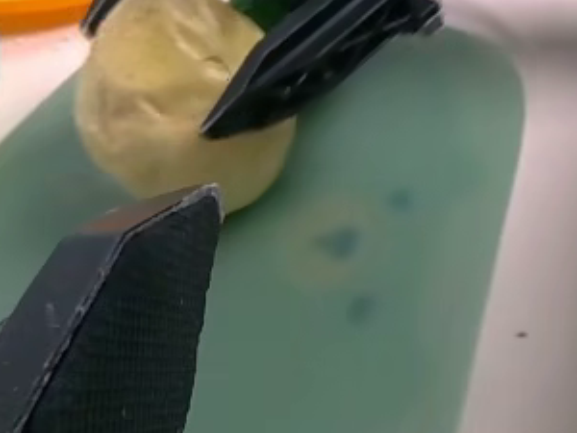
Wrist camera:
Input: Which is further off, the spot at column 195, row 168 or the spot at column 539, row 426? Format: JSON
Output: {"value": "spot at column 195, row 168"}
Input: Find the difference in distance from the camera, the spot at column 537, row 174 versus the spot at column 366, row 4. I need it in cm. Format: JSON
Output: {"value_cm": 5.4}
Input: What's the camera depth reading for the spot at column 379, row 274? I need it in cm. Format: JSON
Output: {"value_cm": 26.1}
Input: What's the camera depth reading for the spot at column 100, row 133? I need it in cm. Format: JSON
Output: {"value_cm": 25.2}
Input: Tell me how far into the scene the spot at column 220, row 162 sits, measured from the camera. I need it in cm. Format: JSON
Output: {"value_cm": 25.1}
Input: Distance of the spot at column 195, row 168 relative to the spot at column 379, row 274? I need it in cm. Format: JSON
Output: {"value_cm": 7.1}
